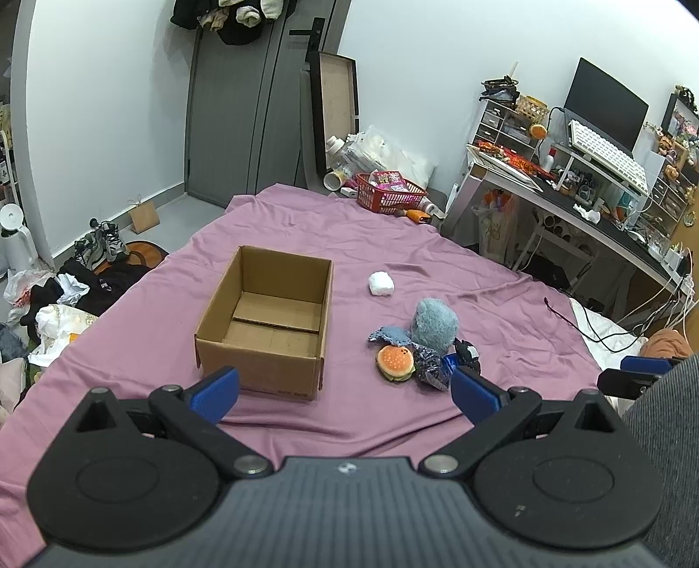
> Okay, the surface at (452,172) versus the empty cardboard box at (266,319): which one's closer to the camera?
the empty cardboard box at (266,319)
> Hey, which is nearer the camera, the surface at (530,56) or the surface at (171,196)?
the surface at (530,56)
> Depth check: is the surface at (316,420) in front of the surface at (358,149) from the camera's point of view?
yes
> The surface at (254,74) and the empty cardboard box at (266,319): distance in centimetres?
approximately 128 cm
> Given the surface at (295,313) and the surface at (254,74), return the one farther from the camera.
the surface at (254,74)
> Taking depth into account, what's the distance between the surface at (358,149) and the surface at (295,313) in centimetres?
approximately 71 cm
